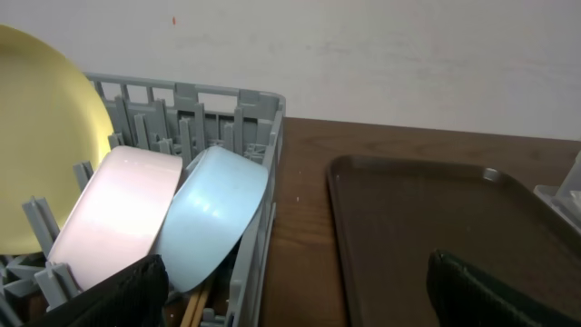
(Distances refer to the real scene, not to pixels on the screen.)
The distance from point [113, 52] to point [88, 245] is fifty centimetres.
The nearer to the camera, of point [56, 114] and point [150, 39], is point [56, 114].
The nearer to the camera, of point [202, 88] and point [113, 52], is point [202, 88].
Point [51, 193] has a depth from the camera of twenty-seven centimetres.
